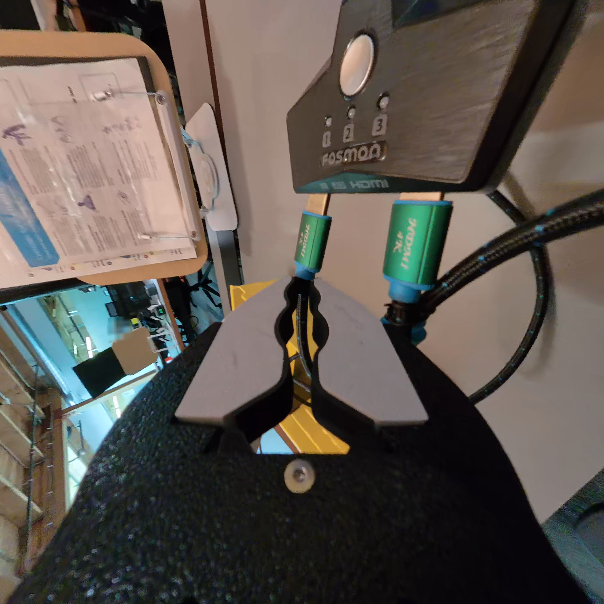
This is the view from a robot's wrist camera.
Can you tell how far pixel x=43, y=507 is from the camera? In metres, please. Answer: about 4.480 metres
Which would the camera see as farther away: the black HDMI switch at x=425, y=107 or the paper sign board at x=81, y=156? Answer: the paper sign board
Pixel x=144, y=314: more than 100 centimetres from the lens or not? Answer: yes
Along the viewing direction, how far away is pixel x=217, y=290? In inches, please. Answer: about 116.2 inches
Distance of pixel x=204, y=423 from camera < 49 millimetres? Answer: no
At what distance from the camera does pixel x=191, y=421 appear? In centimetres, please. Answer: about 6.2 centimetres
